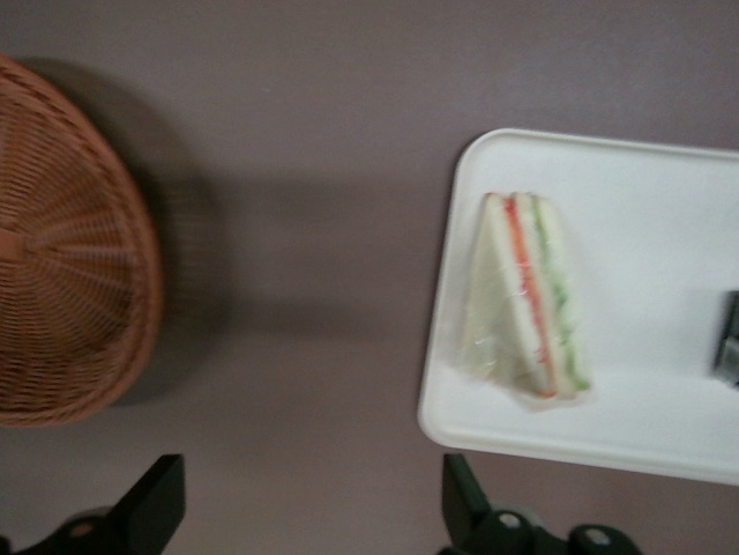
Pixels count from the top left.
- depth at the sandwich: 31 cm
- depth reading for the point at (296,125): 33 cm
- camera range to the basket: 37 cm
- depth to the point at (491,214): 33 cm
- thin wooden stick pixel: not in this picture
